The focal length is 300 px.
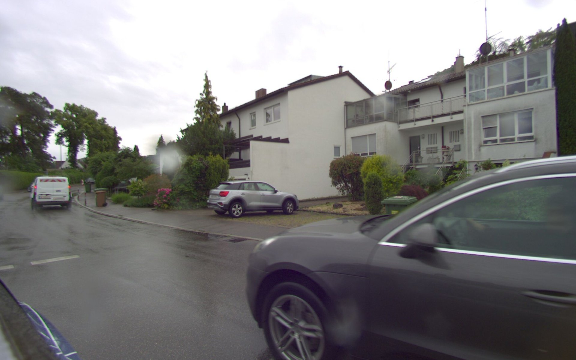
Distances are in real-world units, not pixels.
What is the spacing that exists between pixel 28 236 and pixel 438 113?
23110mm

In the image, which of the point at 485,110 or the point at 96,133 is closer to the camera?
the point at 485,110

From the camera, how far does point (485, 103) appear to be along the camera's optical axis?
16.4m

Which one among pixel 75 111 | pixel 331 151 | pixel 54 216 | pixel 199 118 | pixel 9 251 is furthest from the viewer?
pixel 75 111

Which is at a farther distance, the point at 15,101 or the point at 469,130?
the point at 15,101

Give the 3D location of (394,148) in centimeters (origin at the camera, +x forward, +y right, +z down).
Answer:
(2181, 806, -219)

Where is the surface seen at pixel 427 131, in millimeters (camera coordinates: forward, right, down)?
(21994, 10571, -3406)

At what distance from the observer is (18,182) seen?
38906 millimetres

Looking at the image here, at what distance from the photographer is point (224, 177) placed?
650 inches

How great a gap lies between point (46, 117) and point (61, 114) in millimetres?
3812

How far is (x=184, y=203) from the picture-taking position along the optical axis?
50.0ft

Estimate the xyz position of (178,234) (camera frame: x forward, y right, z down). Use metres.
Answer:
(15.31, -5.38, 2.74)

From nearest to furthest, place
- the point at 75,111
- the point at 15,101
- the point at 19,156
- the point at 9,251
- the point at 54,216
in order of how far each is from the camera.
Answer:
the point at 9,251, the point at 54,216, the point at 15,101, the point at 19,156, the point at 75,111

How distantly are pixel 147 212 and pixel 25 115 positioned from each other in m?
66.5

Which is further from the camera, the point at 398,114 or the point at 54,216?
the point at 398,114

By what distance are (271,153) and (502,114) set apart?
13102 millimetres

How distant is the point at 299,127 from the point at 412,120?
29.4 ft

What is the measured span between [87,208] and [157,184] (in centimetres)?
419

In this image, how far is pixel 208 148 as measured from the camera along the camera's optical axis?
848 inches

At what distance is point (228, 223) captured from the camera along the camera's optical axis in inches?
413

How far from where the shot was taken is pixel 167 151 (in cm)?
3117

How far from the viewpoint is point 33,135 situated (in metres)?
65.0

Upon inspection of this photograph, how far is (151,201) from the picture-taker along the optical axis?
17.8 meters
